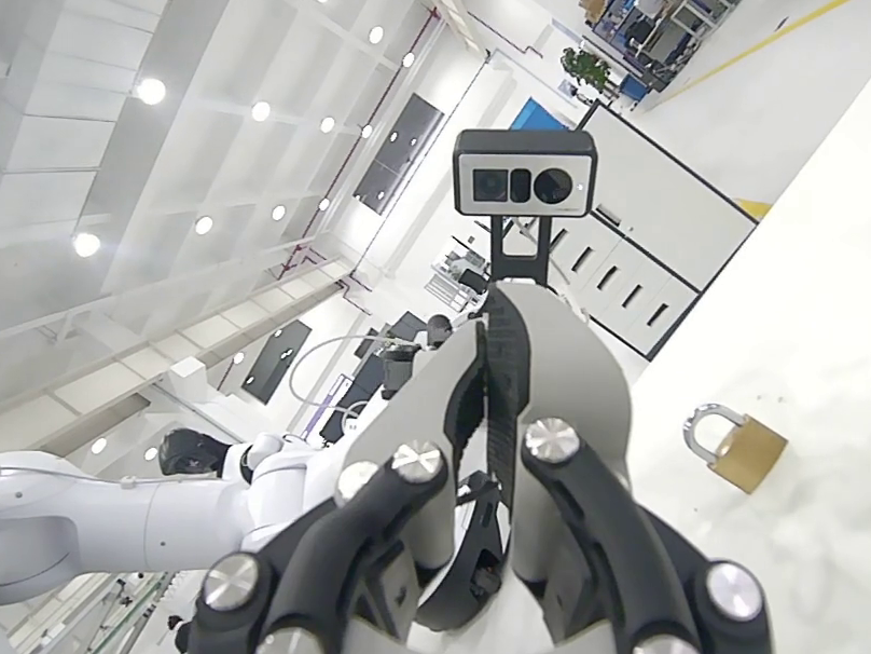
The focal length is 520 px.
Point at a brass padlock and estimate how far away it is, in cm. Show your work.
Position in the image: (748, 450)
Edges: (713, 469), (747, 416)
Size in pixels = √((747 - 713)² + (469 - 416)²) = 63 px
Physical size ≈ 4.2 cm
Distance from the camera = focal length × physical size / size in pixels = 520 × 4.2 / 63 = 34.7 cm
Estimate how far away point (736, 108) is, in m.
3.838
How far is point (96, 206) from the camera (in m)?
4.226
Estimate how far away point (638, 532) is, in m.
0.075
